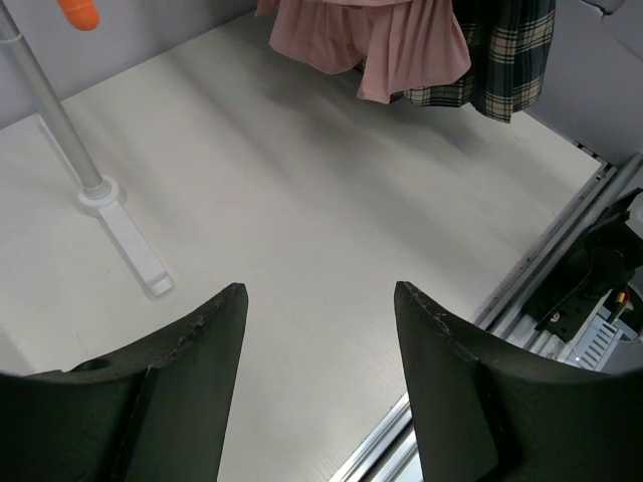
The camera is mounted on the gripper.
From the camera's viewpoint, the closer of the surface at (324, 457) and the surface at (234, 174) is the surface at (324, 457).
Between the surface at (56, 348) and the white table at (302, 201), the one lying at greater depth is the white table at (302, 201).
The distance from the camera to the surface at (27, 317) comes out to forty-seven centimetres.
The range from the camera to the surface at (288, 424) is forty-four centimetres.
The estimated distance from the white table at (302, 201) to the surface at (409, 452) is thirty-six centimetres.
